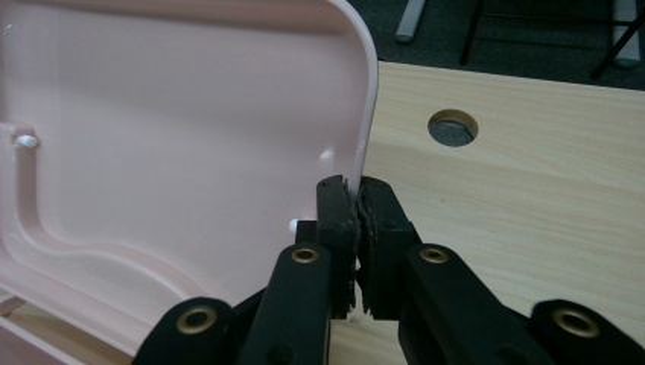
Quick one: depth of the point at 381,57?
132.2 centimeters
camera to the point at 376,38 distance pls
137.6 centimeters
From the camera's point of view, which is nearer: the point at 75,260 or the point at 359,333?
The point at 75,260
